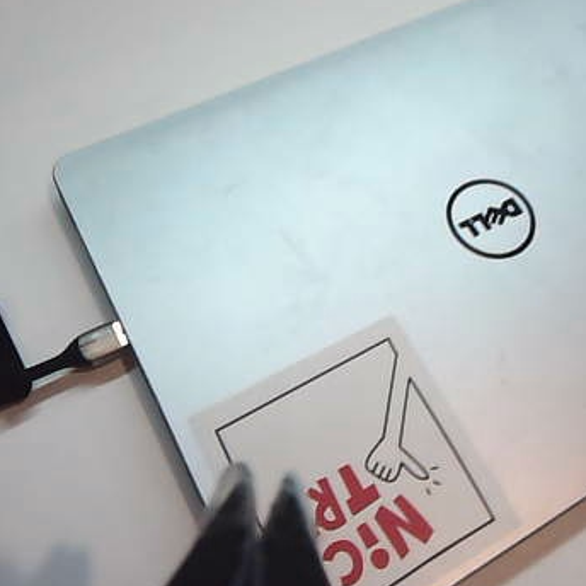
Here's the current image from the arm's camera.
Robot, how far are your fingertips from the silver Dell laptop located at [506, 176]? Reply in plain English. Answer: The gap from the gripper tips to the silver Dell laptop is around 27.9 cm.
